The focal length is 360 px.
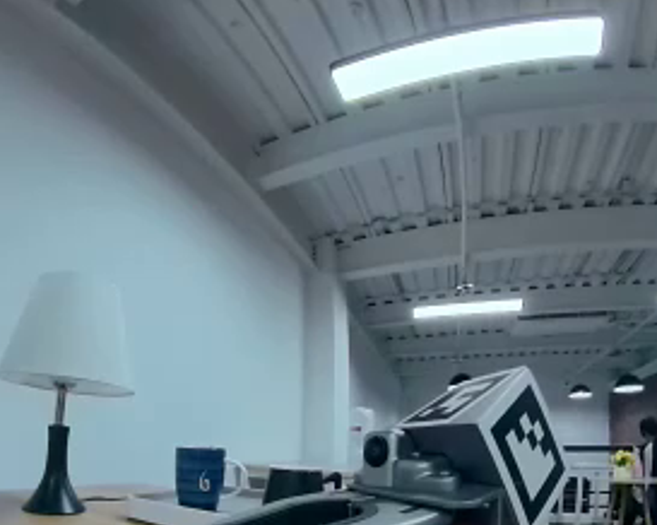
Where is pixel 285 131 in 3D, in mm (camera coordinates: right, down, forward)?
(-261, -922, 2710)

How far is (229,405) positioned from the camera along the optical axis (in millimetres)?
1970

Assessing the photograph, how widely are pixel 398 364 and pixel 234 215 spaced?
136.20 inches

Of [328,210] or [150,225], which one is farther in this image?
[328,210]

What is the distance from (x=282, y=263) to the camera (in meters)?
3.101

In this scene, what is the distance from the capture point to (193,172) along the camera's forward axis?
2.151 m

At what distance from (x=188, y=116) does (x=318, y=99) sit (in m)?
0.851

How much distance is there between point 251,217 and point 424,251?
1.790 metres

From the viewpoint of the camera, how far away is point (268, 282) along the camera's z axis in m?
2.769

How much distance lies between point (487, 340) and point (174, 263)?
14.520ft

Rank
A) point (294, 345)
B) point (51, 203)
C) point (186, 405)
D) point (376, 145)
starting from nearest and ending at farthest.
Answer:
point (51, 203) < point (186, 405) < point (376, 145) < point (294, 345)

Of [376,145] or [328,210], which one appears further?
[328,210]

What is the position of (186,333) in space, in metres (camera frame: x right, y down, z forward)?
(-0.698, 0.333, 1.734)

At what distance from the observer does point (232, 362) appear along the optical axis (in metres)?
2.081

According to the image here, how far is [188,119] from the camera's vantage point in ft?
6.746

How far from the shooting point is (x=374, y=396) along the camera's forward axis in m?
4.386

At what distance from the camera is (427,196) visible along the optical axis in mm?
3451

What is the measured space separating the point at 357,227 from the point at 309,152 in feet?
4.422

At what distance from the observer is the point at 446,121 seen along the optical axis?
7.761ft

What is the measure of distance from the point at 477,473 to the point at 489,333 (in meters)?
5.369

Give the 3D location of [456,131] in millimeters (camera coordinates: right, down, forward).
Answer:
(771, -791, 2394)

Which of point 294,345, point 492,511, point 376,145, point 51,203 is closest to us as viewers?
point 492,511

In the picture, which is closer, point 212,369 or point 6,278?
point 6,278
